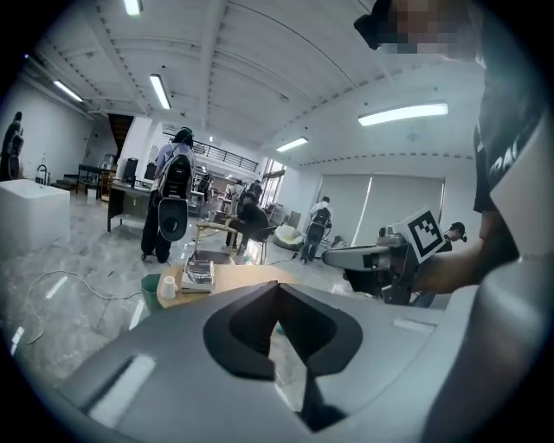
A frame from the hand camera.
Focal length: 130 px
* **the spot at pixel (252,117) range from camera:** 2.65 meters.
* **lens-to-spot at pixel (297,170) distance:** 5.22 meters.
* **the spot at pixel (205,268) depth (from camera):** 0.75 meters.
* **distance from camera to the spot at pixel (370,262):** 0.17 meters.
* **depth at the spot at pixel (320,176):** 4.35 meters.
